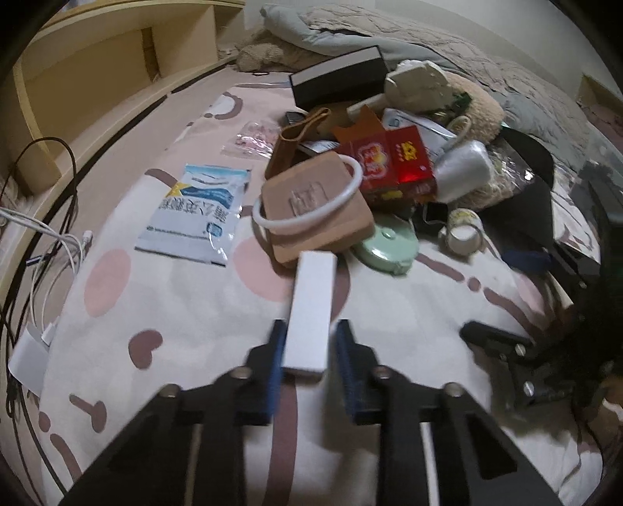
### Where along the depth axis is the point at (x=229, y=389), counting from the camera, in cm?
It's roughly 6.9 cm from the lens.

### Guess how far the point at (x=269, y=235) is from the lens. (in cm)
The depth is 14.6 cm.

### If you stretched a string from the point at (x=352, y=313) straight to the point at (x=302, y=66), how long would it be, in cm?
It's about 68.0 cm.

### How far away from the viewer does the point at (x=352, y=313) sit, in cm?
That's 13.0 cm.

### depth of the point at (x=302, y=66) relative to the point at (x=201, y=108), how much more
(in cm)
The point at (x=302, y=66) sits 17.6 cm further back.

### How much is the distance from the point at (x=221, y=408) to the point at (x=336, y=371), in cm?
That's roughly 6.3 cm.

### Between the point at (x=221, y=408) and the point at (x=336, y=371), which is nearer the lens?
The point at (x=221, y=408), I think.

